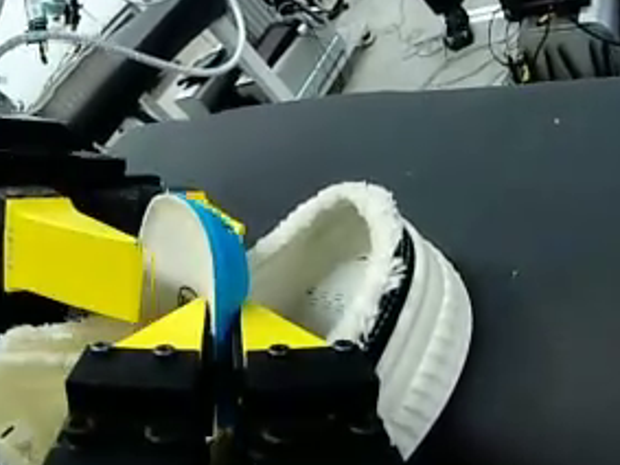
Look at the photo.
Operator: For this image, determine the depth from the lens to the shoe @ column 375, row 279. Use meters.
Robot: 0.125 meters
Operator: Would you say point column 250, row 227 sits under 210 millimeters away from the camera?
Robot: no
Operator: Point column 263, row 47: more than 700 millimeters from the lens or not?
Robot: yes
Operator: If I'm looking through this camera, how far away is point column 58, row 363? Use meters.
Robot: 0.115 meters
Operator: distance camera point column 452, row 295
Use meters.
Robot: 0.143 meters
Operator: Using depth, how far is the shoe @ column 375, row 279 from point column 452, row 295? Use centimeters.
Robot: 3.4 centimeters
